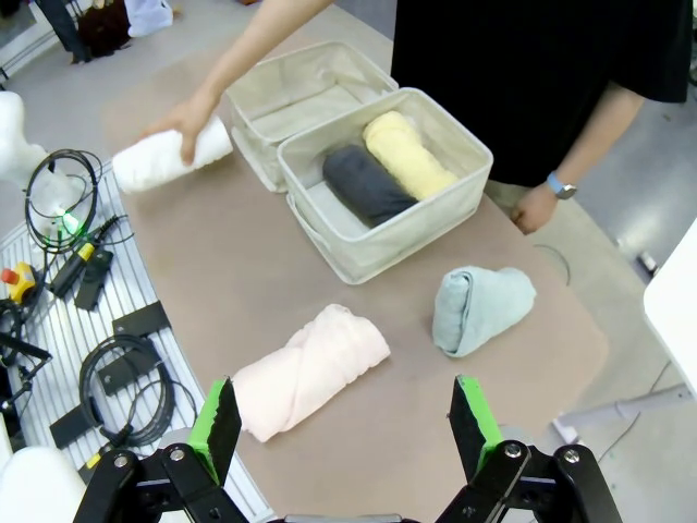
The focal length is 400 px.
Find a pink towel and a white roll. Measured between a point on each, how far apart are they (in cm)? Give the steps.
Pink towel: at (294, 380), depth ≈ 49.5 cm
White roll: at (150, 162), depth ≈ 61.3 cm
Gap in the image plane ≈ 43.0 cm
Depth gap = 61.3 - 49.5 = 11.8 cm
Distance = √(gap in the image plane² + depth gap²) = √(43.0² + 11.8²) = 44.6 cm
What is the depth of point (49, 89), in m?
2.412
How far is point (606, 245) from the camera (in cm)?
167.4
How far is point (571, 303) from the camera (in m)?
0.610
